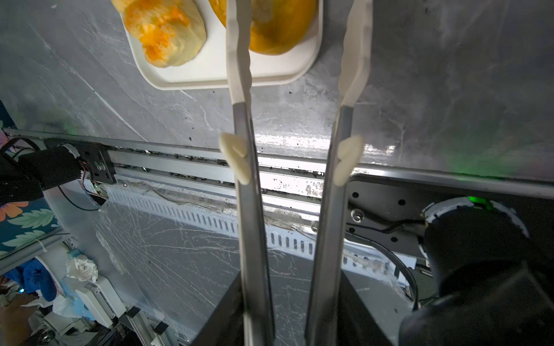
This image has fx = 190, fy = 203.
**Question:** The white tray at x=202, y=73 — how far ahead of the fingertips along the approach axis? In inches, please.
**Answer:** About 6.7 in.

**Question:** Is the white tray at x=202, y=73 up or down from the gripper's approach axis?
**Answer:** Go up.

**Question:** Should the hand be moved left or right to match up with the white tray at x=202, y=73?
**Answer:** Looks like left.

